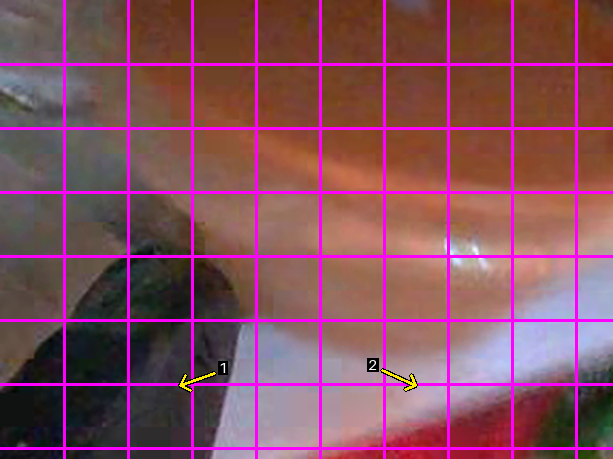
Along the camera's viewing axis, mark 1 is 82 mm out.
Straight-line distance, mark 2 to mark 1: 103 mm.
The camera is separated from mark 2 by 177 mm.
